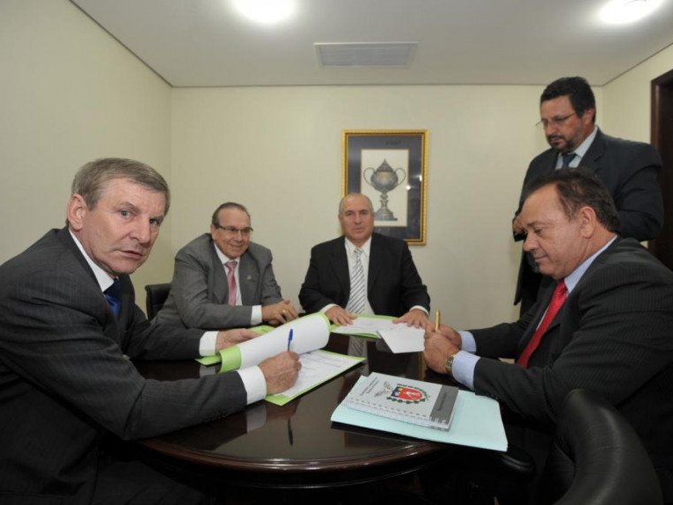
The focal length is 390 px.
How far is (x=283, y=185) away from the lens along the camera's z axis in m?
3.73

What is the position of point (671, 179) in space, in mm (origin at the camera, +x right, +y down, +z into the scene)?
(2467, -540, 2872)

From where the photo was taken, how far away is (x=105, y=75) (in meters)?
2.69

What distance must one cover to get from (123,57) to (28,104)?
3.40 feet

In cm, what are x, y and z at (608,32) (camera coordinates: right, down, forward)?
(184, -148, 264)

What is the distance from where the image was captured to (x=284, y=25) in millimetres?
2569

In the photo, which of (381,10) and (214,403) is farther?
(381,10)

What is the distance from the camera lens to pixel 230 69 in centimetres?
326

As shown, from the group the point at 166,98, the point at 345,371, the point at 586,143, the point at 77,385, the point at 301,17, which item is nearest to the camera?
the point at 77,385

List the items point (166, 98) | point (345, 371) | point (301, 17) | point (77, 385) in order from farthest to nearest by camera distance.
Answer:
1. point (166, 98)
2. point (301, 17)
3. point (345, 371)
4. point (77, 385)

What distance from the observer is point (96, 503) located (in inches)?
36.6

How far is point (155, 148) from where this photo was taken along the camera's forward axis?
3.45 meters

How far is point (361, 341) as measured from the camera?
1.66 metres

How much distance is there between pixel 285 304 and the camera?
2.08 meters

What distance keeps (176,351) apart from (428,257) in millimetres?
2736

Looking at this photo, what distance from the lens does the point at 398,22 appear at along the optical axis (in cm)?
252

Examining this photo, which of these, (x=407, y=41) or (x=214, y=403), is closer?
(x=214, y=403)

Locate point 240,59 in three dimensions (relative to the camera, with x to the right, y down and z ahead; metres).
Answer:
(-0.75, -1.51, 3.08)

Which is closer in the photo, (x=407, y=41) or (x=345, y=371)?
(x=345, y=371)

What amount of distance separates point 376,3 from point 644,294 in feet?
7.00

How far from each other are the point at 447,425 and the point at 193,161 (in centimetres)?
353

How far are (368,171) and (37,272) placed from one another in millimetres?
3034

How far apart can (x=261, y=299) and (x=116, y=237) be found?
1.54 metres
